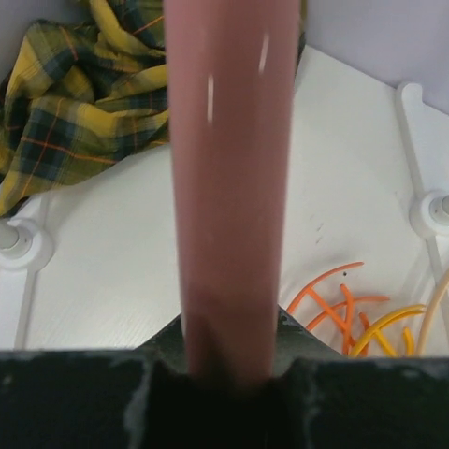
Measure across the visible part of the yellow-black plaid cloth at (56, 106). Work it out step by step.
True size ≈ 15.7 cm
Opposite edges: (24, 37), (88, 176)
Apparent size = √((88 - 24)² + (176 - 37)²) = 153 px
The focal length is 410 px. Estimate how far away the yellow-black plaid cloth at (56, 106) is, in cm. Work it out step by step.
Distance from the camera = focal length × true size / apparent size = 410 × 15.7 / 153 = 42.1 cm
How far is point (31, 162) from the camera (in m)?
0.442
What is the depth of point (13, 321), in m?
0.411
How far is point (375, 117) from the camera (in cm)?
54.1
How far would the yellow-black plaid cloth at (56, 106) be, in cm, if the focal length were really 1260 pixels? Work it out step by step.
Distance from the camera = focal length × true size / apparent size = 1260 × 15.7 / 153 = 129.3 cm
